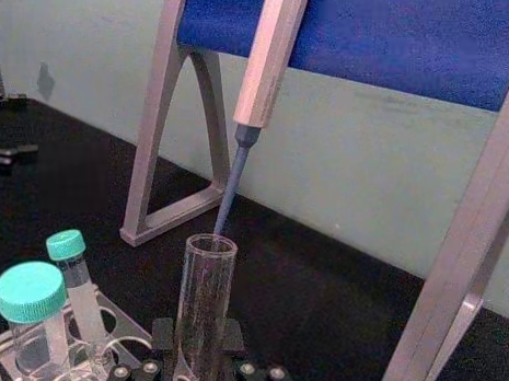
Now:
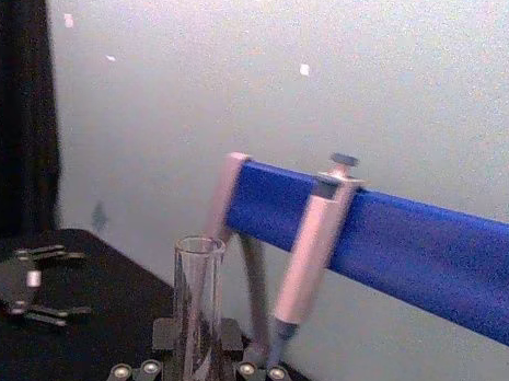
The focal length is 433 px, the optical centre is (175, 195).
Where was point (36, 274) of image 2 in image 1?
out of view
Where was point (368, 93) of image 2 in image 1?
out of view
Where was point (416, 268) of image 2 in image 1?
[386, 47]
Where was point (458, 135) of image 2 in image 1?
out of view
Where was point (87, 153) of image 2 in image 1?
[20, 9]
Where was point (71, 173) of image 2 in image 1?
[6, 36]
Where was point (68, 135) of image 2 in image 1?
out of view
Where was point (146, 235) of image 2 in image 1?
[96, 93]
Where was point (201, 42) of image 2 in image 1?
out of view
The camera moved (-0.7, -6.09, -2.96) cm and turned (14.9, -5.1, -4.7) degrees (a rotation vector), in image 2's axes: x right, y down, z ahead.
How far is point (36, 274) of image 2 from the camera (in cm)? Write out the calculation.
Match in image 1: out of view, so can't triangulate
Estimated depth ≈ 45.4 cm
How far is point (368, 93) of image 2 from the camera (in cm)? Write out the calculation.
Match in image 1: out of view, so can't triangulate
Estimated depth ≈ 42.9 cm
